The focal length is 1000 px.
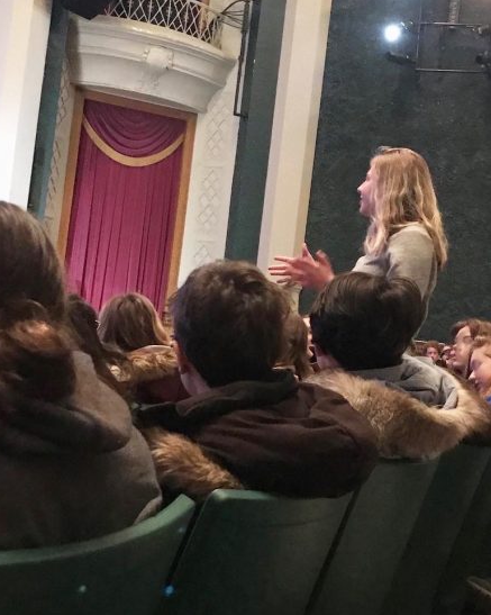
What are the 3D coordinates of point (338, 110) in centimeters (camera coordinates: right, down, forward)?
(87, -184, 927)

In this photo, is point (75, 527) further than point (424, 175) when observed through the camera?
No

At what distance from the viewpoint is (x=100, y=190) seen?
9.10m

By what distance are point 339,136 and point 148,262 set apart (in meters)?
2.14

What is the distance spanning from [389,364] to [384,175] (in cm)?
80

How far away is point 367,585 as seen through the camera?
183 centimetres

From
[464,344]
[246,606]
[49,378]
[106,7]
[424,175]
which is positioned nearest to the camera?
[49,378]

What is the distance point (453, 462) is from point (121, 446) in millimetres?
1216

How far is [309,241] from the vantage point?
9325 mm

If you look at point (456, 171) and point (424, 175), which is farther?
point (456, 171)

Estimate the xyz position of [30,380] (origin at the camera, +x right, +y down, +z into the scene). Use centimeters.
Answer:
(-22, 7, 105)

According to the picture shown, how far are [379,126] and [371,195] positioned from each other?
21.8 feet

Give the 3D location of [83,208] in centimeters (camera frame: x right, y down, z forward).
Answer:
(-145, -89, 905)

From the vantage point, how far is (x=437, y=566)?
7.83ft

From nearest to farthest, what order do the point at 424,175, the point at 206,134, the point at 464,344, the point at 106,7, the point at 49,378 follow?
the point at 49,378
the point at 424,175
the point at 464,344
the point at 106,7
the point at 206,134

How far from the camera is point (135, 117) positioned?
9.21m

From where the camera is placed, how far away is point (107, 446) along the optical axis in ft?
3.63

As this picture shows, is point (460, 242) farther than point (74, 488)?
Yes

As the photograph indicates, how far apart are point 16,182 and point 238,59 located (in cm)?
310

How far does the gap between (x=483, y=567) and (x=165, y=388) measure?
68.6 inches

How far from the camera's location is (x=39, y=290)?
1178mm

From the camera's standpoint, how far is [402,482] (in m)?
1.81

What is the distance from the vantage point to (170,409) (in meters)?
1.52
